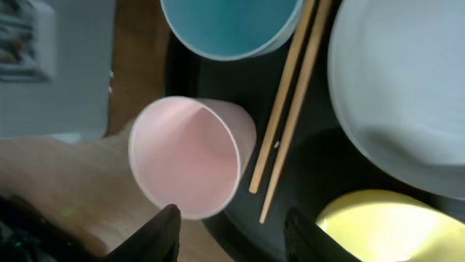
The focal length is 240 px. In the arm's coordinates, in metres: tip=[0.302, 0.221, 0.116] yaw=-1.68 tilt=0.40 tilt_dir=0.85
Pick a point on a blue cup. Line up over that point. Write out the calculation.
Blue cup: at (211, 32)
Going straight down, the gripper lands at: (275, 144)
Gap right in the image ≈ -0.034 m
Gap up in the image ≈ 0.083 m
Image right, in the arm's axes = (cos(yaw), sin(yaw)) = (cos(-1.68), sin(-1.68)) = (-0.109, -0.994)
Image up, in the arm's axes = (-sin(yaw), cos(yaw)) = (0.994, -0.109)
Move = gap right · image right + gap up · image up = -0.034 · (-0.109, -0.994) + 0.083 · (0.994, -0.109) = (0.086, 0.025) m
Target = tip + move = (0.302, 0.221) + (0.086, 0.025) = (0.388, 0.246) m
Length of the move = √(0.086² + 0.025²) = 0.090 m
Already lined up (within 0.02 m)? 0.090 ≥ 0.02, so no
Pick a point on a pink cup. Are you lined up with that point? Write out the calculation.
Pink cup: at (192, 138)
Going straight down, the gripper lands at: (275, 144)
Gap right in the image ≈ -0.061 m
Gap up in the image ≈ 0.008 m
Image right, in the arm's axes = (cos(yaw), sin(yaw)) = (cos(-1.68), sin(-1.68)) = (-0.109, -0.994)
Image up, in the arm's axes = (-sin(yaw), cos(yaw)) = (0.994, -0.109)
Move = gap right · image right + gap up · image up = -0.061 · (-0.109, -0.994) + 0.008 · (0.994, -0.109) = (0.015, 0.060) m
Target = tip + move = (0.302, 0.221) + (0.015, 0.060) = (0.317, 0.281) m
Length of the move = √(0.015² + 0.060²) = 0.062 m
Lined up (within 0.02 m)? 0.062 ≥ 0.02, so no
